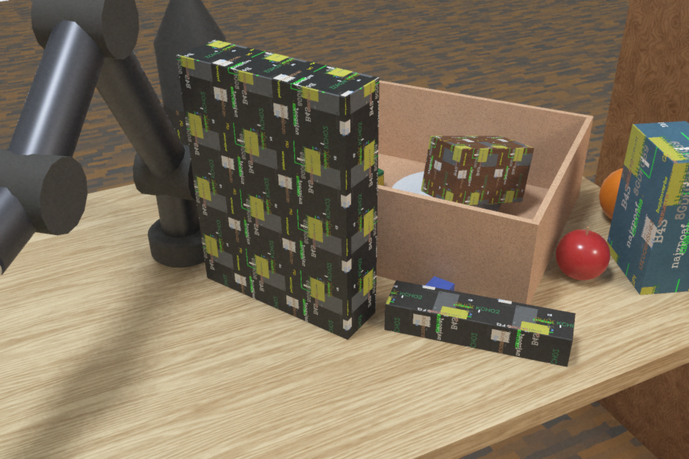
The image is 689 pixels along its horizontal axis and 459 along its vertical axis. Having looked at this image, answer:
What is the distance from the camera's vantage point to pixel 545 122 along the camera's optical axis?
100.5 cm

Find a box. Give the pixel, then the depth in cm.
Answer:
[286,180], 72.7 cm

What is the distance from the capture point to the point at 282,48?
3.88 metres

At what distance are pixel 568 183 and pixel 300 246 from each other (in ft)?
1.18

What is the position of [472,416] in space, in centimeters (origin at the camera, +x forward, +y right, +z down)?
(69.3, 12.1, 17.6)

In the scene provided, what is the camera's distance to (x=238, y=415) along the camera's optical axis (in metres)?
0.70

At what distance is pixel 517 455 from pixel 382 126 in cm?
86.2

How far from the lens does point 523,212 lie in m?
1.00

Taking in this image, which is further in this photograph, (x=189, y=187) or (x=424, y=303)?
(x=189, y=187)

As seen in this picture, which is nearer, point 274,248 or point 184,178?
point 274,248

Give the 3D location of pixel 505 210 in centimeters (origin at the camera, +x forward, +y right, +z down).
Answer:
(100.3, 21.9, -2.6)

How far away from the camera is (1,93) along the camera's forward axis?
3.39 metres

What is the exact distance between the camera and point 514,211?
39.40 inches

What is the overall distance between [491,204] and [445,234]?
0.676 feet

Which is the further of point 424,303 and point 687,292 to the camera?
point 687,292

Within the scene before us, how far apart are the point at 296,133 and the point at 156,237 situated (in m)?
0.29

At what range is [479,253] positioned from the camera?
0.80m

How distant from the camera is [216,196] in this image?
31.53 inches
